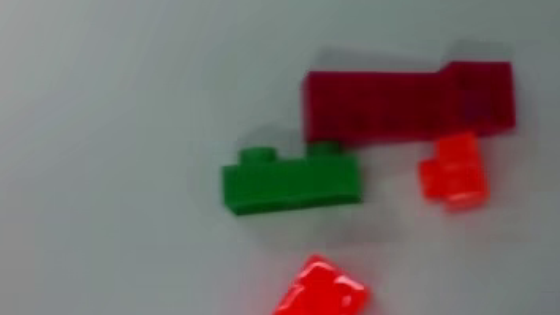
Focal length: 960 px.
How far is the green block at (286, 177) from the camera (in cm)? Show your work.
Physical size ≈ 3.0 cm
Edges: (223, 183), (357, 171)
Apparent size = √((357 - 223)² + (183 - 171)²) = 135 px
Depth = focal length × physical size / apparent size = 960 × 3.0 / 135 = 21.3 cm
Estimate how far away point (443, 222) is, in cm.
22.6
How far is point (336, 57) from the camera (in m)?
0.23
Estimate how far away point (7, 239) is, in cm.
22.9
